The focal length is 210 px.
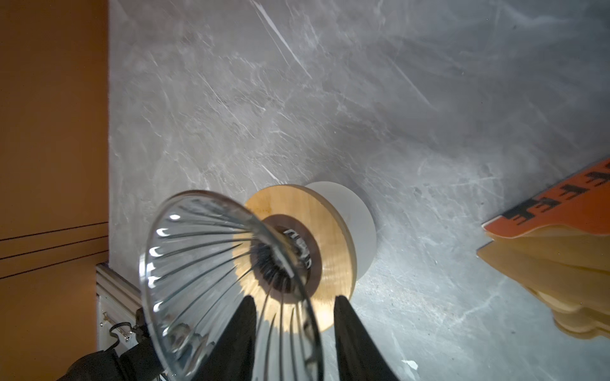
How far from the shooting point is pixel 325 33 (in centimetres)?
23.1

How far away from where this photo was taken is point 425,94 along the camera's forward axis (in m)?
0.190

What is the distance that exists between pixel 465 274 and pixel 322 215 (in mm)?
146

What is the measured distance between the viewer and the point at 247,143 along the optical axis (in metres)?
0.290

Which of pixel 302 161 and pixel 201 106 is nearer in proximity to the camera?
pixel 302 161

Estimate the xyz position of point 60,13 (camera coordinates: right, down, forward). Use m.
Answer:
(-0.471, -0.319, 0.424)

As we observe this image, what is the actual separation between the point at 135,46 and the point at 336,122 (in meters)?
0.442

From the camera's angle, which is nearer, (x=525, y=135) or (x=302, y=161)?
(x=525, y=135)

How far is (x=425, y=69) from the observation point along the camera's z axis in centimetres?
18.9

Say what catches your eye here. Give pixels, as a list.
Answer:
- packet [561,264]
- wooden ring [329,230]

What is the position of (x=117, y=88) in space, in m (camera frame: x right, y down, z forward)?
(-0.385, -0.191, 0.457)

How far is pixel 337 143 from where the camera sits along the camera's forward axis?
230 millimetres

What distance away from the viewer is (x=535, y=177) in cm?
15.9

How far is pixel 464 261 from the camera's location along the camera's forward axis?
0.182 meters

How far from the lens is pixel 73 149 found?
467 millimetres

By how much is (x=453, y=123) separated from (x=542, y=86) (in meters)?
0.056

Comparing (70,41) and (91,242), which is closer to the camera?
(70,41)

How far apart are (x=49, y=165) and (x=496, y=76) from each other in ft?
2.394
